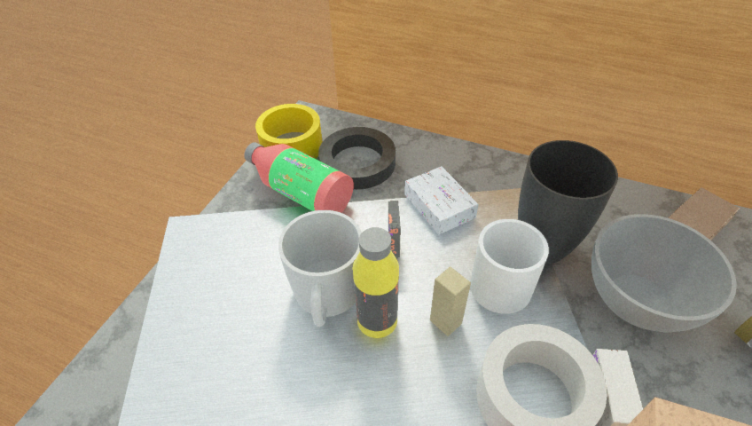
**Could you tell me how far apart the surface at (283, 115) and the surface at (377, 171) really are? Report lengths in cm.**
18.9 centimetres

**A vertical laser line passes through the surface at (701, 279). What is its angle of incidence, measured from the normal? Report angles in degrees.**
66 degrees

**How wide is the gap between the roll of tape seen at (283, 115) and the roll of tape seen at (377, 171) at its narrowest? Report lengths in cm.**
0.5 centimetres

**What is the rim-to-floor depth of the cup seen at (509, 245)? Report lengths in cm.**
7.9 centimetres

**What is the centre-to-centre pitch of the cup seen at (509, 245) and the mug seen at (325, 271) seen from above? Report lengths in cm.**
20.7 centimetres

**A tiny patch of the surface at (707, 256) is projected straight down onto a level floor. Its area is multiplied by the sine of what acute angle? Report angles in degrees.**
8 degrees

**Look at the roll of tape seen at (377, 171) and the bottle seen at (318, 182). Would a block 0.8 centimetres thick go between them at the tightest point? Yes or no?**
yes

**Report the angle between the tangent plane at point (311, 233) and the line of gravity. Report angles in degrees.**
2 degrees

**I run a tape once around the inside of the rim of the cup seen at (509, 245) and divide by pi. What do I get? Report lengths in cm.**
6.5 centimetres

